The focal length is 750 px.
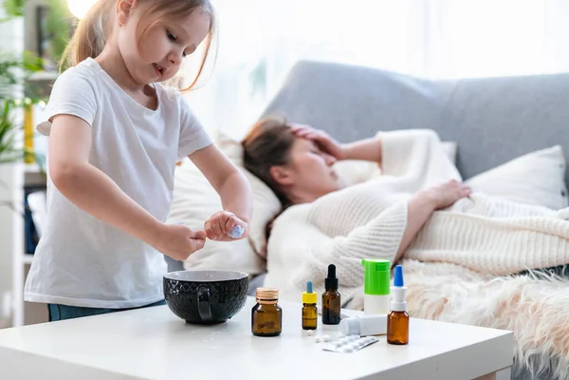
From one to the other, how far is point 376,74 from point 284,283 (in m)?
0.89

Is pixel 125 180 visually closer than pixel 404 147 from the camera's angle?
Yes

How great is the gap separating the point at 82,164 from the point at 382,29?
1.87 m

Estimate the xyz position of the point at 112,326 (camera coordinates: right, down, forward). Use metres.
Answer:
(-0.25, 0.20, 1.09)

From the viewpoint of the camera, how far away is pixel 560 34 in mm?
2354

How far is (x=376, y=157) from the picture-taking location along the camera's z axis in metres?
2.07

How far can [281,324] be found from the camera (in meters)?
1.04

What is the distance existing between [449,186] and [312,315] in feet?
2.74

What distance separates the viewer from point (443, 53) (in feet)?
8.70

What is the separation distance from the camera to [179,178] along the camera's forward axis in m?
1.98

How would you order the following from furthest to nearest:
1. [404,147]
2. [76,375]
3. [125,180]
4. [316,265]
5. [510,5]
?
[510,5] → [404,147] → [316,265] → [125,180] → [76,375]

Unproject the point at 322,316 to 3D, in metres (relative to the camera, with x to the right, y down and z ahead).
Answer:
(0.06, 0.19, 1.13)

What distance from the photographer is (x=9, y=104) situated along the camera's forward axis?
2.55 metres

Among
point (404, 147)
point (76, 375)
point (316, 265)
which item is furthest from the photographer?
point (404, 147)

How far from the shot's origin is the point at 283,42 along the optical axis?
9.64 ft

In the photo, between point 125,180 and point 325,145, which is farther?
point 325,145

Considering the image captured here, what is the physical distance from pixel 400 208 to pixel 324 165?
39 centimetres

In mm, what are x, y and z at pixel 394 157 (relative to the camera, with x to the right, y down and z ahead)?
(303, -90, 2047)

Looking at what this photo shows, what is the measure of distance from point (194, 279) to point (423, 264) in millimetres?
623

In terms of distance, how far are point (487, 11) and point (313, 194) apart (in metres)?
1.00

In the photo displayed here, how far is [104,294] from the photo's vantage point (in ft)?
4.15

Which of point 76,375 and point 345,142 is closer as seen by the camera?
point 76,375

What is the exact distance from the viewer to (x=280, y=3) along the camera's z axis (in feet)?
9.57
